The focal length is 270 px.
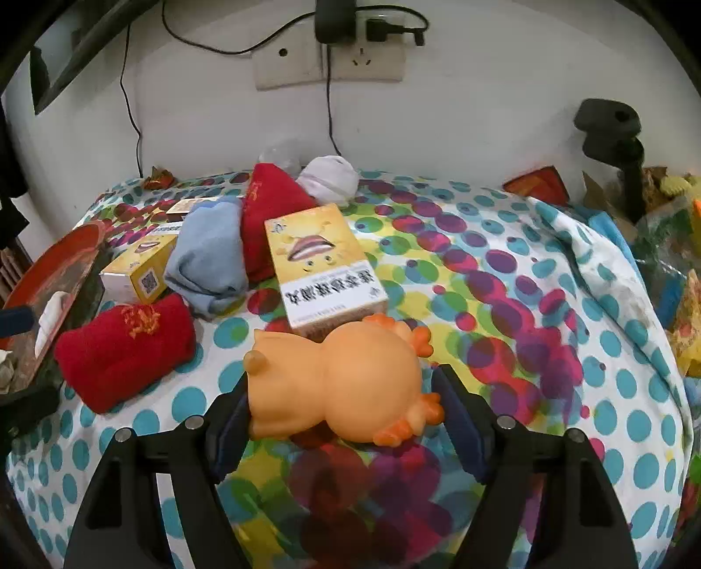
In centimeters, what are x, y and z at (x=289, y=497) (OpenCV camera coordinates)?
(-2.7, 9.0, 9.4)

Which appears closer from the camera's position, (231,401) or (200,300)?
(231,401)

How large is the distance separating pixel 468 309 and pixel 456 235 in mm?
80

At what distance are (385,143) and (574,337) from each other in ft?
0.870

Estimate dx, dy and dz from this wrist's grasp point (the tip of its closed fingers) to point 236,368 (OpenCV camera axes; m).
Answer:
(-0.065, 0.004, 0.011)

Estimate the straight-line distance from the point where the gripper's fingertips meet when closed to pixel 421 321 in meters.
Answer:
0.054

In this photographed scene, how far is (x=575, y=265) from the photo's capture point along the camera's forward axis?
6.83 inches

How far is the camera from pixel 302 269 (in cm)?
14.1

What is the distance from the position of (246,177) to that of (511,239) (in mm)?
317

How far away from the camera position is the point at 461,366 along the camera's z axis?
0.440ft

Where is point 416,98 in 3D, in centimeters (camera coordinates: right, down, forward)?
(7.0, -20.8, 21.9)

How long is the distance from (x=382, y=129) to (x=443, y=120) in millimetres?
69

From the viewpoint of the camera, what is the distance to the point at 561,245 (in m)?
0.187

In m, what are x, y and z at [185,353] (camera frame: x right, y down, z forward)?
(-0.098, 0.034, 0.137)

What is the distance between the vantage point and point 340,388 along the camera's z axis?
0.282 ft

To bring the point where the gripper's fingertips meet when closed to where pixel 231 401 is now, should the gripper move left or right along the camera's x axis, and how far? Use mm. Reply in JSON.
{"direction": "left", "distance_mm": 42}

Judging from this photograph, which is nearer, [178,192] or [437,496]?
[437,496]

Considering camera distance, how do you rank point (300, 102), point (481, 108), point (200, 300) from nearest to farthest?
point (200, 300), point (481, 108), point (300, 102)

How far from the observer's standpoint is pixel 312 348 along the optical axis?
9.8 centimetres

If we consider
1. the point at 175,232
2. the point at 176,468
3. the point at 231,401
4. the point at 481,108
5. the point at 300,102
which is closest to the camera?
the point at 176,468

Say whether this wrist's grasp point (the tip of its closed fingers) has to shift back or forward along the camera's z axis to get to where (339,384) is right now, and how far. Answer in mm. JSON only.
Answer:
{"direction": "back", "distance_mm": 43}

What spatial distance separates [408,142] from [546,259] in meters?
0.191

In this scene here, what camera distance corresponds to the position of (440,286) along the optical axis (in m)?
0.172

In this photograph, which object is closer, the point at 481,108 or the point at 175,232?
the point at 175,232

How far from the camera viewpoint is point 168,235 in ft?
0.574

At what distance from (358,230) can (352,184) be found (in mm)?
45

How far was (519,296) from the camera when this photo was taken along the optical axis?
0.163 metres
